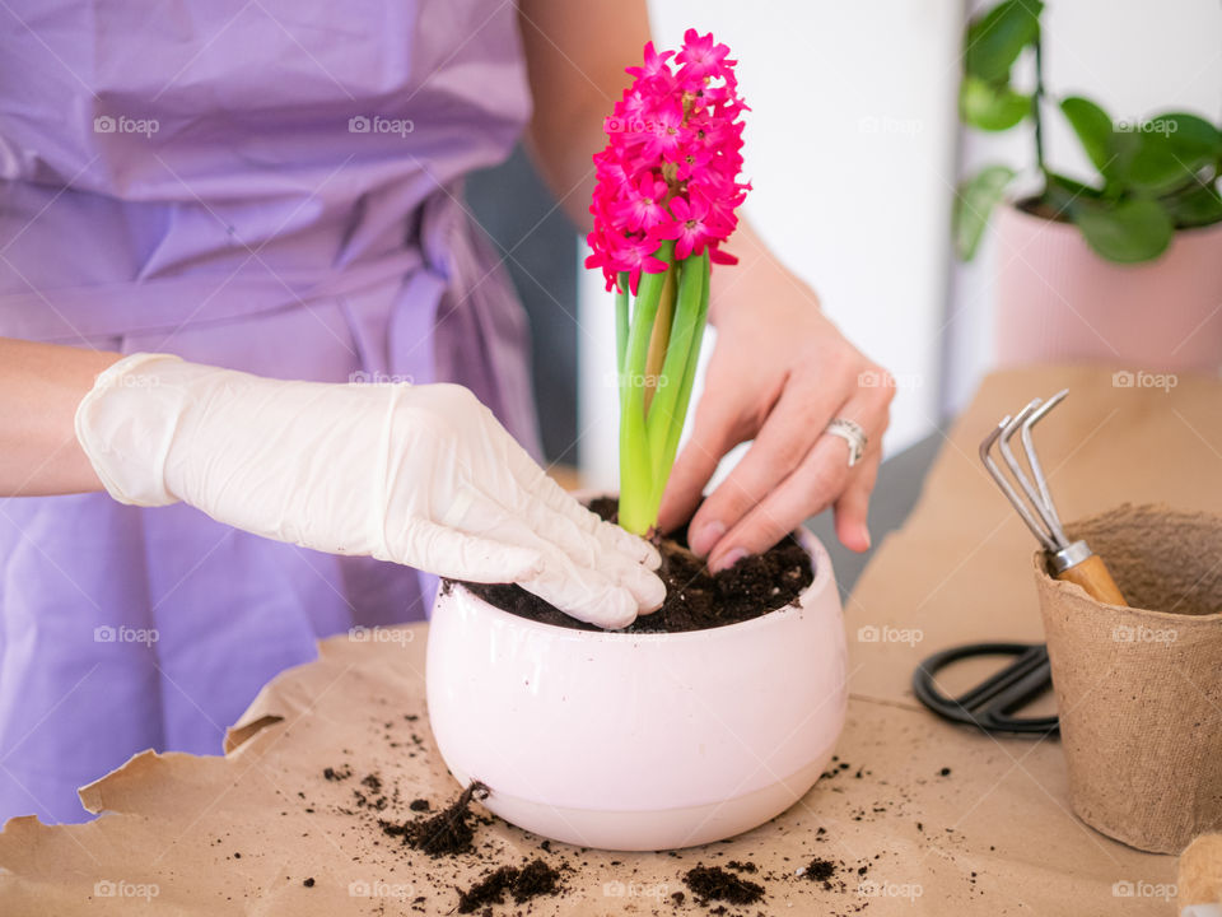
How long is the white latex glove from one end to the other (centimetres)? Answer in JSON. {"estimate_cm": 22.6}
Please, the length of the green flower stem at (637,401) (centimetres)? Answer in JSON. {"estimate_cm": 11.6}
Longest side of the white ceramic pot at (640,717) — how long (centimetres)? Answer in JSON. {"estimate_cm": 15.2}
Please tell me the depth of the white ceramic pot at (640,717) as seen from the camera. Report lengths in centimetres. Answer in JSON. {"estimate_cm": 61.2}
